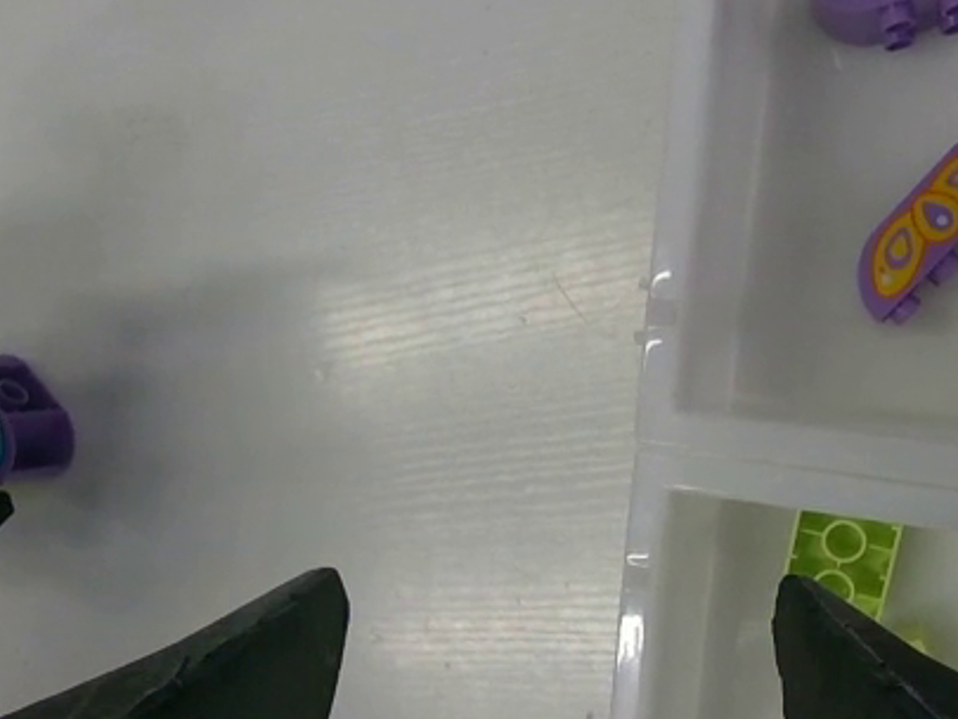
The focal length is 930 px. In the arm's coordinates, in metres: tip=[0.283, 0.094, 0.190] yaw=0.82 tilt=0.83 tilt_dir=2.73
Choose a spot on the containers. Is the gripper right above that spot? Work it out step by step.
Containers: pixel (651, 507)
Going straight down, the gripper lands at: (708, 507)
Offset right in the picture ≈ -0.013 m
Offset up in the picture ≈ 0.000 m
Picture right, in the arm's axes = (cos(yaw), sin(yaw)) = (cos(0.82), sin(0.82)) = (0.682, 0.731)
Picture up, in the arm's axes = (-sin(yaw), cos(yaw)) = (-0.731, 0.682)
Move = offset right * picture right + offset up * picture up = -0.013 * (0.682, 0.731) + 0.000 * (-0.731, 0.682) = (-0.009, -0.010) m
New position = tip + move = (0.283, 0.094) + (-0.009, -0.010) = (0.274, 0.084) m
Length of the move = sqrt((-0.009)^2 + (-0.010)^2) = 0.013 m
Lined up (within 0.02 m)? 0.013 < 0.02, so yes
